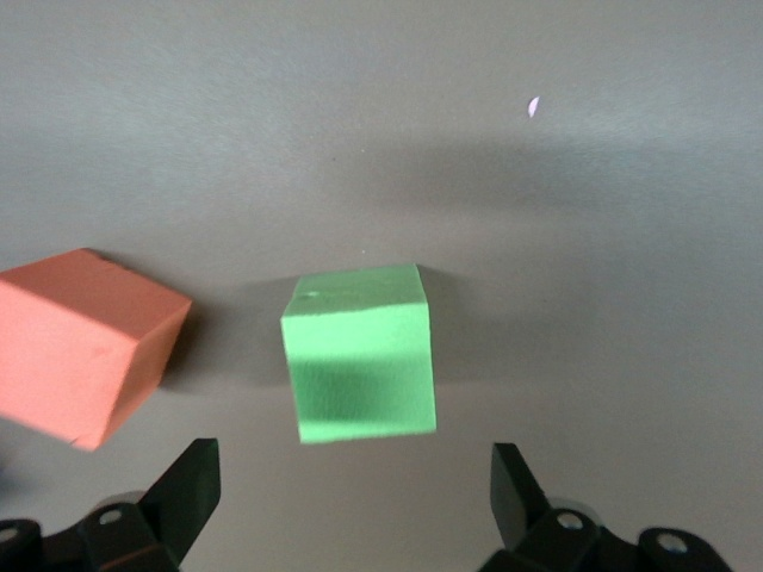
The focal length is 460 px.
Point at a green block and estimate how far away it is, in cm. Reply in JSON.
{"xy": [361, 354], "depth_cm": 19.4}
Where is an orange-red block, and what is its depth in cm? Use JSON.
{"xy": [82, 347], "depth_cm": 18.9}
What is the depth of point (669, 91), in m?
0.221
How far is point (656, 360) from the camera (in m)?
0.262
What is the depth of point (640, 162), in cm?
23.1
